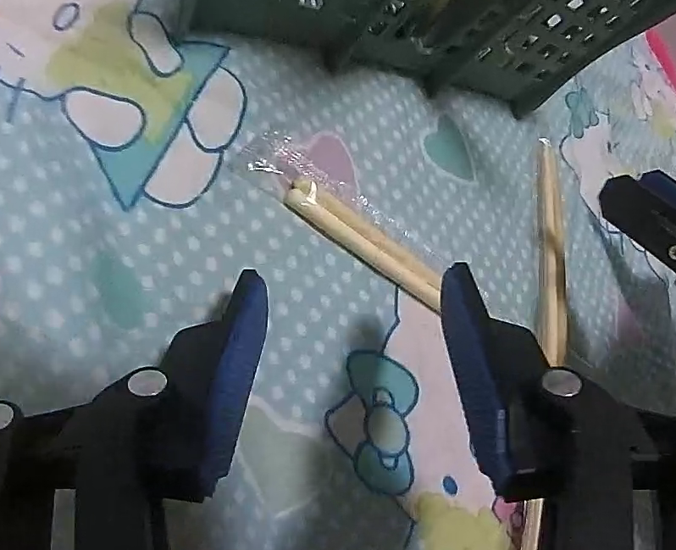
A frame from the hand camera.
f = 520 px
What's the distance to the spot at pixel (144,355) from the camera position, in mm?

The spot at pixel (144,355) has a depth from the camera of 118 mm.

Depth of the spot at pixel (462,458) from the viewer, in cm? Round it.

Looking through the camera, the spot at pixel (462,458) is about 16 cm away.

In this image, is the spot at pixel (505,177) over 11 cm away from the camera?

yes

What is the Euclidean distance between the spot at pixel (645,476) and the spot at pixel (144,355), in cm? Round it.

The distance from the spot at pixel (645,476) to the spot at pixel (144,355) is 11 cm.

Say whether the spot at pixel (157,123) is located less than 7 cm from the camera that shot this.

no

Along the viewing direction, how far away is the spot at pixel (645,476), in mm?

The estimated depth of the spot at pixel (645,476) from the camera is 69 mm.

